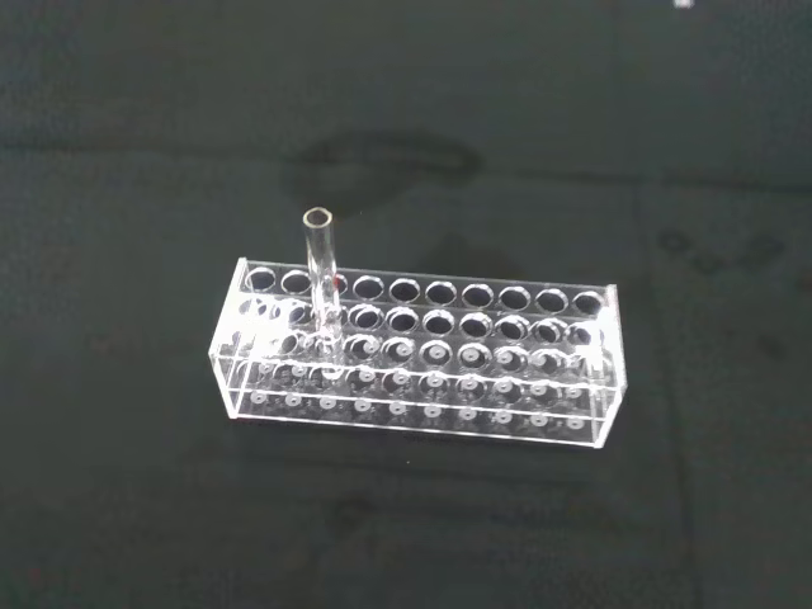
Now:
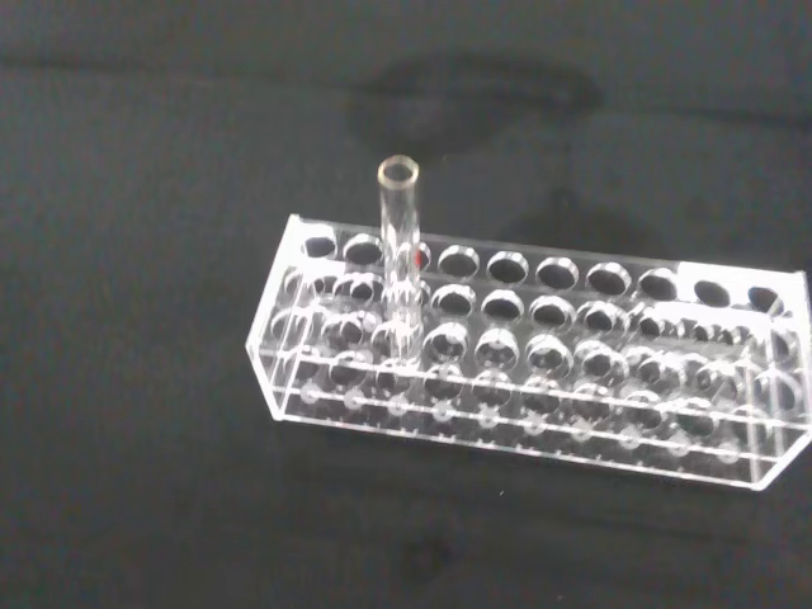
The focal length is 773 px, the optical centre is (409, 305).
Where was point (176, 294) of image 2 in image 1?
[146, 325]
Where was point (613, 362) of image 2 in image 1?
[487, 357]
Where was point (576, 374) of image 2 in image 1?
[460, 368]
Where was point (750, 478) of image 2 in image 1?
[592, 439]
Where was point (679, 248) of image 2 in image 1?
[542, 276]
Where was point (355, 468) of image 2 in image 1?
[295, 449]
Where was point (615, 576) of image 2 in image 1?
[494, 515]
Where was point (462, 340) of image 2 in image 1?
[374, 347]
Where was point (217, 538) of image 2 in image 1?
[188, 506]
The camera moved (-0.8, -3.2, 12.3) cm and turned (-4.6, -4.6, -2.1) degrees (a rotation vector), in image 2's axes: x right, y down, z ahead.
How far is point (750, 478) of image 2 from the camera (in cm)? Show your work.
Same point in image 1: (592, 439)
Lens distortion: small
Without the rotation = (592, 439) rotated by (4.6, 4.6, 2.1) degrees = (653, 386)
Shift in x = 653 - 750 = -97 px
Pixels from centre = 653 - 409 = 244 px
Depth = (focal length × move right - pixels from centre × move ahead) / shift = (773 × (-0.8) - 244 × 12.3) / (-97) = (-618.4 - 3001.2) / (-97) = -3619.6 / (-97) = 37.3 cm
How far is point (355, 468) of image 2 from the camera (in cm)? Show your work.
Same point in image 1: (295, 449)
Lens distortion: small
Without the rotation = (295, 449) rotated by (4.6, 4.6, 2.1) degrees = (355, 382)
Shift in y = 382 - 468 = -86 px
Pixels from centre = 382 - 305 = 77 px
Depth = (focal length × move down - pixels from centre × move ahead) / shift = (773 × (-3.2) - 77 × 12.3) / (-86) = (-2473.6 - 947.1) / (-86) = -3420.7 / (-86) = 39.8 cm
